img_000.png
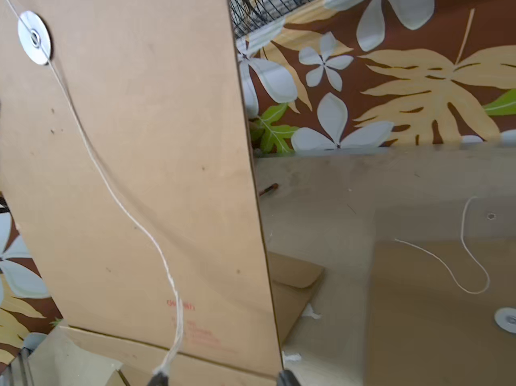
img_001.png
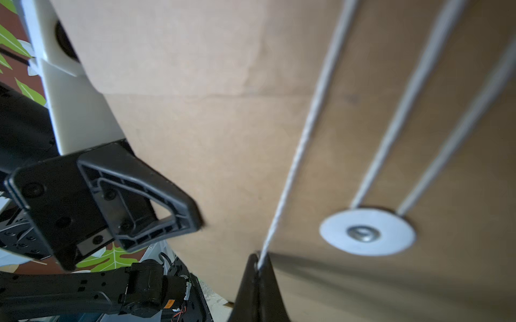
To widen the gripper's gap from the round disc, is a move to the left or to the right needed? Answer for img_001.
left
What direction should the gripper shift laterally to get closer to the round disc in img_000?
right
